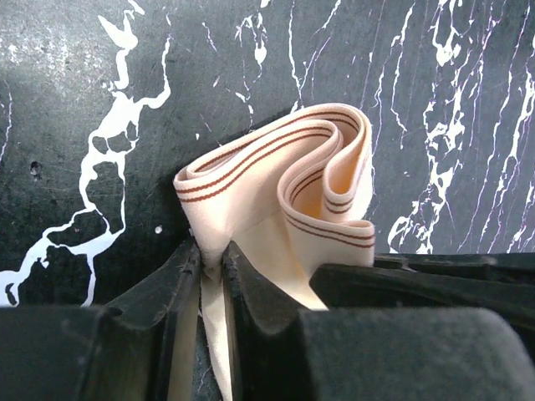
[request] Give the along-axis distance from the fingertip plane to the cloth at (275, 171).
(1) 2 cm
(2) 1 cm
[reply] (1) 2 cm
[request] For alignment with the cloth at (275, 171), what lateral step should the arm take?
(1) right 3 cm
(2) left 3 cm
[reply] (1) right 3 cm
